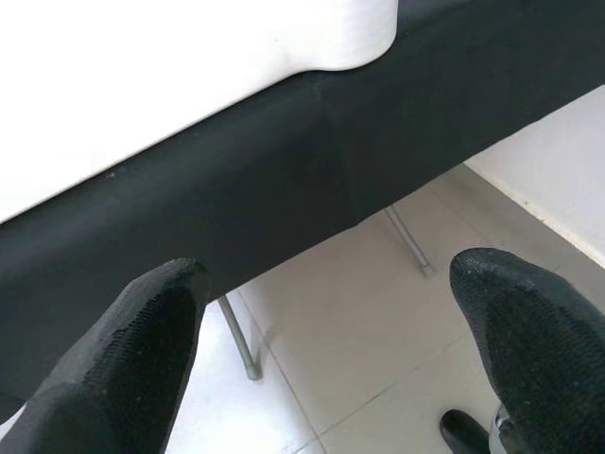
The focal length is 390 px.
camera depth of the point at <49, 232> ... 25.5 cm
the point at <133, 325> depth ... 6.9 cm
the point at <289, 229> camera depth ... 34.9 cm
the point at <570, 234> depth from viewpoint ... 81.4 cm
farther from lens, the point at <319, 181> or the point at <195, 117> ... the point at <319, 181>
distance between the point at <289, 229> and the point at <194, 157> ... 11.8 cm
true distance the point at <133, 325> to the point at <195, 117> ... 20.5 cm
